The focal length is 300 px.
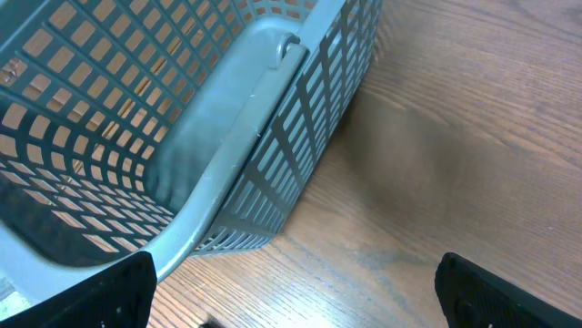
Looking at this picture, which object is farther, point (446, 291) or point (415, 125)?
point (415, 125)

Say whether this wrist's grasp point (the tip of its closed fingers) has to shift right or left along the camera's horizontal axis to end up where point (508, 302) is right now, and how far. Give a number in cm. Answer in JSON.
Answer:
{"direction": "right", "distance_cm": 4.9}

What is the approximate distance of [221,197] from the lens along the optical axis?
5.48 inches

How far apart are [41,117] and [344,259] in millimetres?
376

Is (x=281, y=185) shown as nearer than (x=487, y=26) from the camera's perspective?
Yes

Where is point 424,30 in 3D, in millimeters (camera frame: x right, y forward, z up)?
(211, 473, 216)

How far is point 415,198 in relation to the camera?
382mm

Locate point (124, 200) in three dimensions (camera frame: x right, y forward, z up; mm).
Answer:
(-199, 345, -43)

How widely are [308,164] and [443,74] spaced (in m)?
0.26

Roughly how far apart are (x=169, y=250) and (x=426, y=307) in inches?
12.52

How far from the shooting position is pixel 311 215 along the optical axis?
40.1 cm

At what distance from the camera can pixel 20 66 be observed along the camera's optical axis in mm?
283

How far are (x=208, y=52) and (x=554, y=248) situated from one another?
0.53m

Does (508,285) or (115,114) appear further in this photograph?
(115,114)

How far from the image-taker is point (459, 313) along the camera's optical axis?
84 millimetres

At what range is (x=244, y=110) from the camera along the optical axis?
0.491 ft

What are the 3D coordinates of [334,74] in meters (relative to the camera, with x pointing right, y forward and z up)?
(0.037, 0.273, 0.083)

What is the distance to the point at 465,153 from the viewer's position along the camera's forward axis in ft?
1.28

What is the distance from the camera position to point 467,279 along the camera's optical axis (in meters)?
0.08

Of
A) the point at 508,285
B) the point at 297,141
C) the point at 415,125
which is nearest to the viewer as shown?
the point at 508,285

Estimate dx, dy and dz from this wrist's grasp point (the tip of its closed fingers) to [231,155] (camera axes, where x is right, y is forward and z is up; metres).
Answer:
(-0.029, 0.048, 0.038)

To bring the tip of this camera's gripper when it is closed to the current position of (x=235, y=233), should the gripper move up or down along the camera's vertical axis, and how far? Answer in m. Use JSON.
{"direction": "down", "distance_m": 0.021}

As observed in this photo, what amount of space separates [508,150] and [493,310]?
39.1 cm

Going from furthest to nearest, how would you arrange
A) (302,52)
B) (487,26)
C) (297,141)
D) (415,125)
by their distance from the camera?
(487,26), (415,125), (297,141), (302,52)

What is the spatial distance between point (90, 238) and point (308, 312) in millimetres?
257

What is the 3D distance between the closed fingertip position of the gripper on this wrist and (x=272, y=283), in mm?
310

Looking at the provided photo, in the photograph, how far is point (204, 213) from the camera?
0.14m
